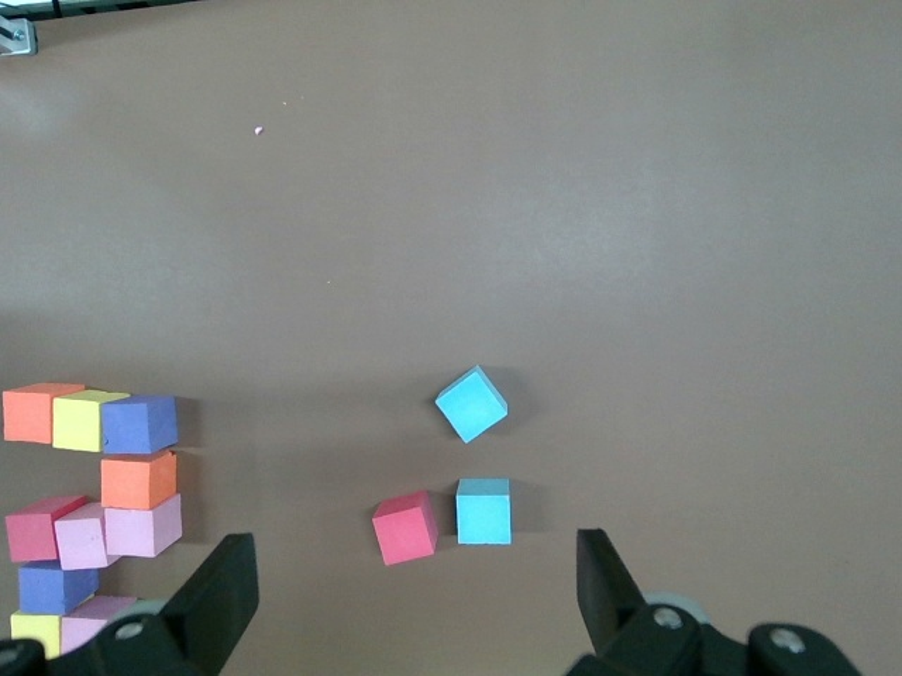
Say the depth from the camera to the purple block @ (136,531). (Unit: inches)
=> Roughly 26.0 inches.
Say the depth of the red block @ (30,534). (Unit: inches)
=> Roughly 26.4 inches.
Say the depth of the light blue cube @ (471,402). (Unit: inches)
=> Roughly 24.2 inches.
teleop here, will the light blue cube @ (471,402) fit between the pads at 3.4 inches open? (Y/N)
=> Y
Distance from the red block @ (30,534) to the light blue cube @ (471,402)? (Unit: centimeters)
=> My estimate is 57.5 centimeters.
